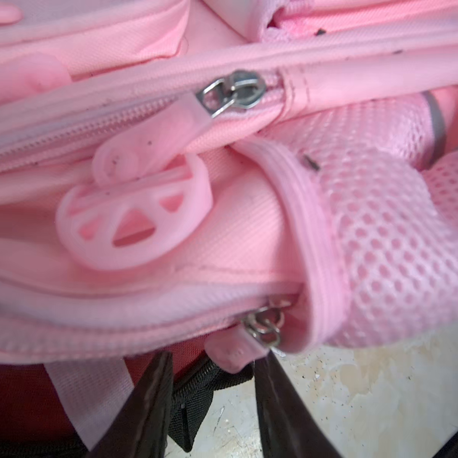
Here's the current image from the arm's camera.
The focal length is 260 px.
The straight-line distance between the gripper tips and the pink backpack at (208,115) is 82 millimeters.
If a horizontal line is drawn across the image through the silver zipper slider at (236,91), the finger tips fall below it.
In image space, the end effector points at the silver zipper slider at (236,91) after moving up.
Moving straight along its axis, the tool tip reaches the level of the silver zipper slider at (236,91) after 18 millimeters.
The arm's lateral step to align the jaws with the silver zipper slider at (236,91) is 8 millimeters right.
